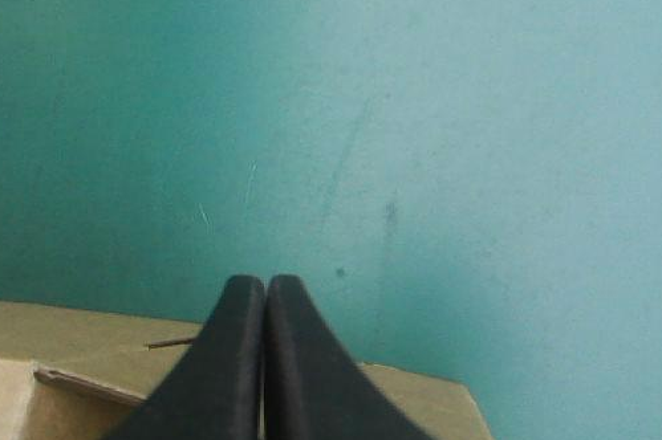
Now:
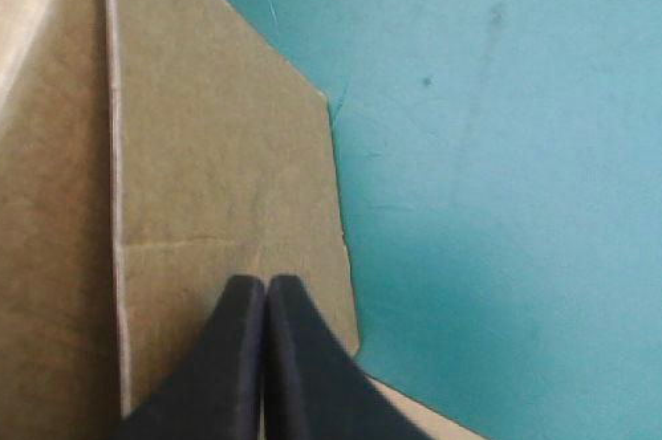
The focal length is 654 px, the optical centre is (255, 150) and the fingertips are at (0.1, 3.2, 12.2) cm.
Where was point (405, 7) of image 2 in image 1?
[315, 207]
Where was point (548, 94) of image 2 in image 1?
[441, 279]
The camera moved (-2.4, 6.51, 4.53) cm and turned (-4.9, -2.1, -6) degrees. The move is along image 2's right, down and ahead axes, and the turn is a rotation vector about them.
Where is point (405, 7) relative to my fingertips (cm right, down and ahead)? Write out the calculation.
In image 1: (315, 207)
Lens distortion: small
Without the rotation = (315, 207) rotated by (4.9, 2.1, 6) degrees = (336, 158)
Disparity in y = 158 − 7 = 151 px
Pixels from centre = 158 − 150 = 8 px
Depth = (focal length × move down − pixels from centre × move ahead) ÷ disparity = (654 × 6.51 − 8 × 4.53) ÷ 151 = (4257.54 − 36.24) ÷ 151 = 4221.3 ÷ 151 = 28.0 cm
Right of the camera = (x − centre x) × depth ÷ focal length = (405 − 255) × 28.0 ÷ 654 = 6.4 cm
Down from the camera = (y − centre y) × depth ÷ focal length = (7 − 150) × 28.0 ÷ 654 = -6.1 cm
From the fingertips = (right, down, depth) − fingertips = (6.4, -6.1, 28.0) − (0.1, 3.2, 12.2) = (6.3, -9.3, 15.8) cm
Is that point where the fingertips would close? no
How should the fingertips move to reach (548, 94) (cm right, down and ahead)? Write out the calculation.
In image 1: (441, 279)
Lens distortion: small
Without the rotation = (441, 279) rotated by (4.9, 2.1, 6) degrees = (453, 243)
Disparity in y = 243 − 94 = 149 px
Pixels from centre = 243 − 150 = 93 px
Depth = (focal length × move down − pixels from centre × move ahead) ÷ disparity = (654 × 6.51 − 93 × 4.53) ÷ 149 = (4257.54 − 421.29) ÷ 149 = 3836.25 ÷ 149 = 25.7 cm
Right of the camera ≈ 11.4 cm
Down from the camera ≈ -2.2 cm
From the fingertips = (right, down, depth) − fingertips = (11.4, -2.2, 25.7) − (0.1, 3.2, 12.2) = (11.3, -5.4, 13.5) cm
Is that point where the fingertips would close? no
